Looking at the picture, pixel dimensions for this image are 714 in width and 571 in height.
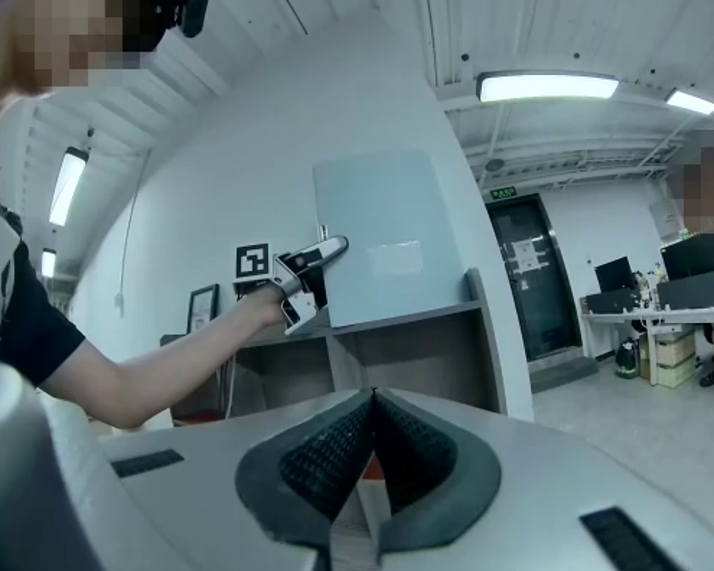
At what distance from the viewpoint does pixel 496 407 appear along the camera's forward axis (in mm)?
282

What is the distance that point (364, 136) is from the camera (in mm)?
560

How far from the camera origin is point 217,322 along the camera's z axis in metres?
0.32

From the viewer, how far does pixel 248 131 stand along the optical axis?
76.2 cm

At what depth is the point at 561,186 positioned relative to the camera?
227.7 centimetres

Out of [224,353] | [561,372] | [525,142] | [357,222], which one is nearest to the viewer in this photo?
[224,353]

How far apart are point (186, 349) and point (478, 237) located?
57.9cm

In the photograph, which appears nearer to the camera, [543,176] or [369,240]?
[369,240]

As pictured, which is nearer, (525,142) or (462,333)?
(462,333)

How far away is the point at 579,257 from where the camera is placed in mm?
2168

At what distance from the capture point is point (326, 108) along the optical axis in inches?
24.89

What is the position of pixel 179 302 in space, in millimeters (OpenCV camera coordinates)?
(-714, 67, 754)

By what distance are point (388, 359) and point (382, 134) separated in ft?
1.95

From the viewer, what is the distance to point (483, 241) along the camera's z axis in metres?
0.42

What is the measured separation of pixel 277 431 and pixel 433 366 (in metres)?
0.41

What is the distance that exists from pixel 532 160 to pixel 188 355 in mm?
3498

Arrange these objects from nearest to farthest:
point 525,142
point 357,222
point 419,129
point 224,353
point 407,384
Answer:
point 224,353 < point 357,222 < point 407,384 < point 419,129 < point 525,142

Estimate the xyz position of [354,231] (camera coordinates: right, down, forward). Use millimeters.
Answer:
(-6, -96, 377)

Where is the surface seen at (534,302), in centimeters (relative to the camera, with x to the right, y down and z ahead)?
(249.9, 24.3, 250.4)

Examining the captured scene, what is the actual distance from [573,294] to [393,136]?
3366 mm

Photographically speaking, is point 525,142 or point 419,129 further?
point 525,142

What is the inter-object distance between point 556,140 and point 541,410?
308.1 cm

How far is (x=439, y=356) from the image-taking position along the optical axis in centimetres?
42.1
